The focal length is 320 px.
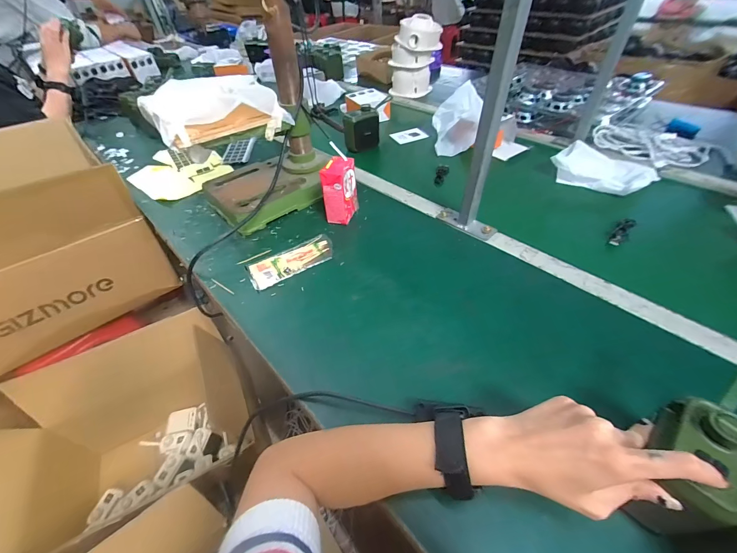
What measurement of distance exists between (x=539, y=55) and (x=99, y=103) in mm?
1935

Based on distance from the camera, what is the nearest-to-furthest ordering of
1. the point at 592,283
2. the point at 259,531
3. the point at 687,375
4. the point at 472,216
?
1. the point at 259,531
2. the point at 687,375
3. the point at 592,283
4. the point at 472,216

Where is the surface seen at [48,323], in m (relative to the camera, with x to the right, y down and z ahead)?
(-0.789, 0.116, 0.784)

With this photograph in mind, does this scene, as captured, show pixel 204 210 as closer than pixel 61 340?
Yes

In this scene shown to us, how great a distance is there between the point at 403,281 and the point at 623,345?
30.1cm

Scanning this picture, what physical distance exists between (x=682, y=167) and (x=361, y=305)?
72.6 cm

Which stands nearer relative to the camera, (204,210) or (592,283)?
(592,283)

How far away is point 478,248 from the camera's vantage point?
1.773 ft

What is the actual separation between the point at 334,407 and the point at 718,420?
0.330 m

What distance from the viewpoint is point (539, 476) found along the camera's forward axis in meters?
0.241

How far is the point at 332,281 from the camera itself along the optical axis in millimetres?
499

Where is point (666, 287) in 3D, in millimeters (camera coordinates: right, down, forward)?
(785, 30, 837)

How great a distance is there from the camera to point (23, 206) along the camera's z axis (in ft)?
2.266

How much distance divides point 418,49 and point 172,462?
1493 millimetres

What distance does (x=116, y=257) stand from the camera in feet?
2.760

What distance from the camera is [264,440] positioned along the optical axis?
84.3cm

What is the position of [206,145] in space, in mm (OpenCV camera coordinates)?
(-260, -209, 508)

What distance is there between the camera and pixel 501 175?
3.236ft

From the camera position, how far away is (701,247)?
0.638 meters

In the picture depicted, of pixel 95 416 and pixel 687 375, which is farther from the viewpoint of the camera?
pixel 95 416

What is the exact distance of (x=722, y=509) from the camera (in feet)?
0.707

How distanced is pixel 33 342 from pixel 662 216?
155.2 centimetres

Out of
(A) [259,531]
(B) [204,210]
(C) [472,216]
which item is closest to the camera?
(A) [259,531]
